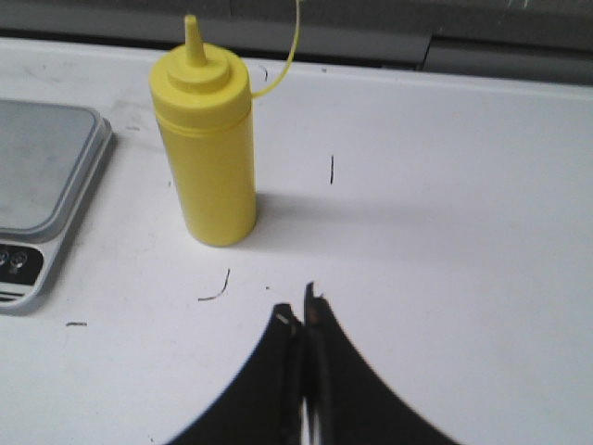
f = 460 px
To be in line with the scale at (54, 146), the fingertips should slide 21.5 centimetres left.
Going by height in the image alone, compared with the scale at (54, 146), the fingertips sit lower.
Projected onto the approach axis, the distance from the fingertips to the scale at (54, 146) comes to 29.9 centimetres.
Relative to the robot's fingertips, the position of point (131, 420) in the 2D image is lower.
